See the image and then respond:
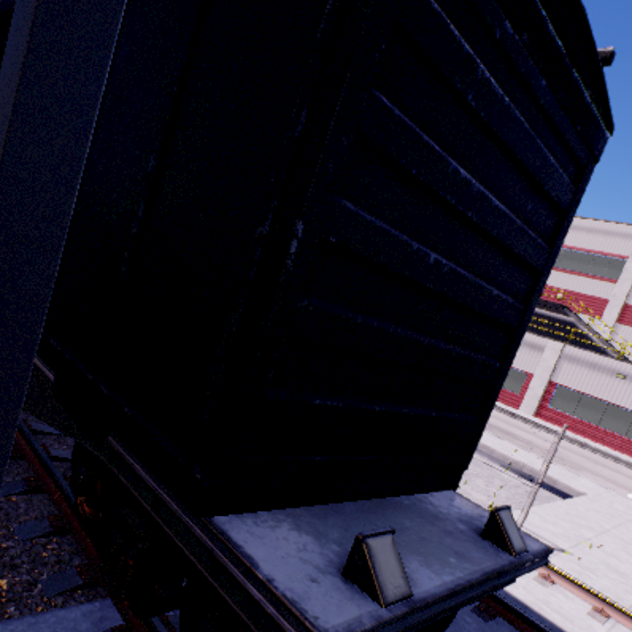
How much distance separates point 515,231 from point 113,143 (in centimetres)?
316

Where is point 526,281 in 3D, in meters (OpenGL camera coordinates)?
(1.79, 0.25, -4.45)

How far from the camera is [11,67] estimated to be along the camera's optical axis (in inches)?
48.9

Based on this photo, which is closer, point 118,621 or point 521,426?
point 118,621

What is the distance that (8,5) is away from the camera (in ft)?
20.8

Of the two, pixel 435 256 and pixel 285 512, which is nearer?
pixel 285 512

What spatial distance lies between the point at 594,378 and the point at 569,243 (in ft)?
47.8

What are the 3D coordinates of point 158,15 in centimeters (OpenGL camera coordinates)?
(-115, 213, -398)

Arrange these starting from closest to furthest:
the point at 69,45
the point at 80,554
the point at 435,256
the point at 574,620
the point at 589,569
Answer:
1. the point at 69,45
2. the point at 435,256
3. the point at 80,554
4. the point at 574,620
5. the point at 589,569

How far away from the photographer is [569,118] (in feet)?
13.3

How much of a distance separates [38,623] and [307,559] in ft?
7.30

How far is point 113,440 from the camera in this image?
11.2 ft

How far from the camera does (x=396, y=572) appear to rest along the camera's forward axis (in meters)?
2.50

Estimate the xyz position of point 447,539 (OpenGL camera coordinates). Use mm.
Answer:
(929, -1598, -3441)

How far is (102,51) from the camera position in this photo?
1298 millimetres

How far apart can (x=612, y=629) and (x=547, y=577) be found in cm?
98

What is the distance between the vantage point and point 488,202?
3.60 meters

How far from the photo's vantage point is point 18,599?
11.5 feet

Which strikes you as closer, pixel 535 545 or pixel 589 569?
pixel 535 545

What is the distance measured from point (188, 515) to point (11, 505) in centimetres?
291

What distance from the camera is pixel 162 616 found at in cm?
363

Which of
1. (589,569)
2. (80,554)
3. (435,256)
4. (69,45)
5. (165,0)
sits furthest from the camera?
(589,569)

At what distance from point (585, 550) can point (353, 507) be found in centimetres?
788
